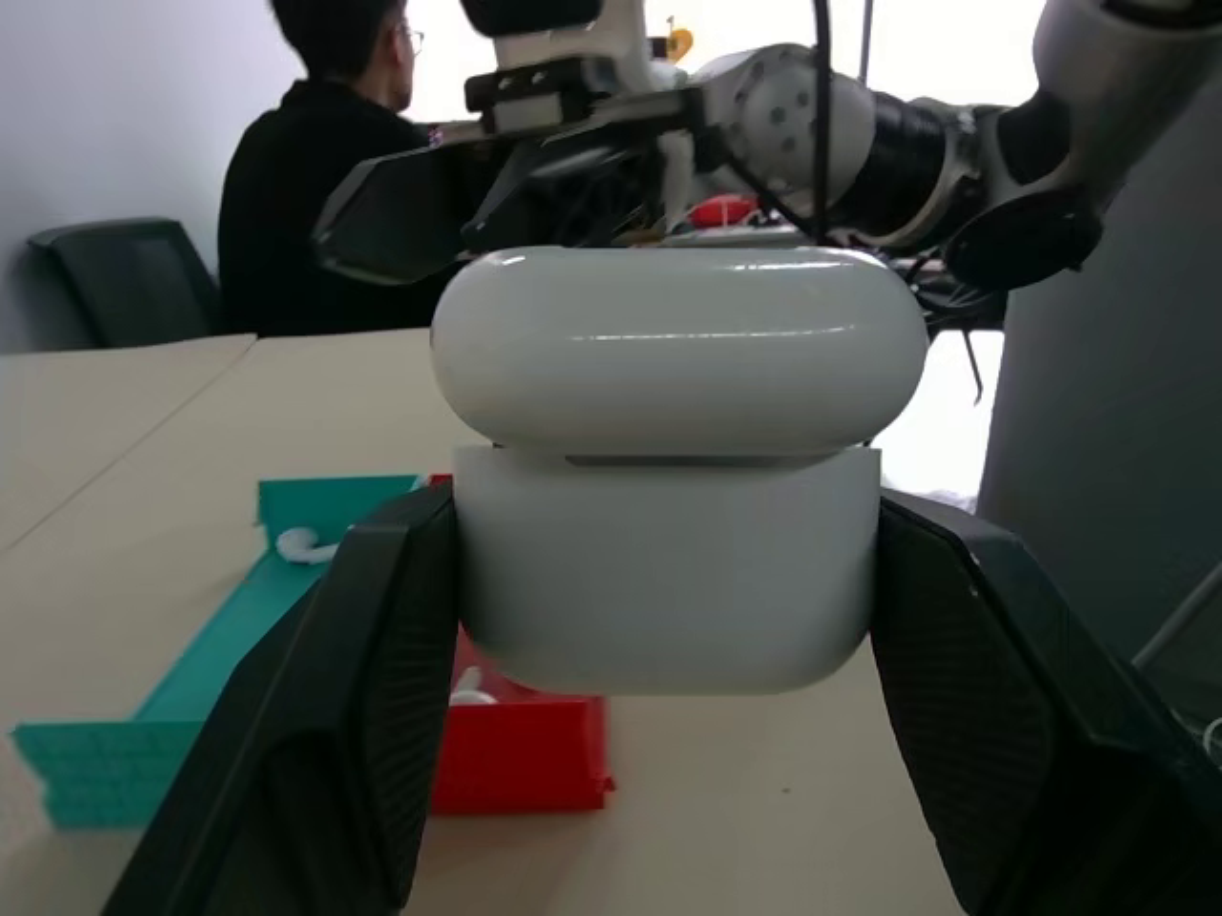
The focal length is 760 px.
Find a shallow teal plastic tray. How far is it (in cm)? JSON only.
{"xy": [107, 773], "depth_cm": 22.7}
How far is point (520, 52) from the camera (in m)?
0.222
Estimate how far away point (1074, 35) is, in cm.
28.5
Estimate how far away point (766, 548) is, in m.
0.084
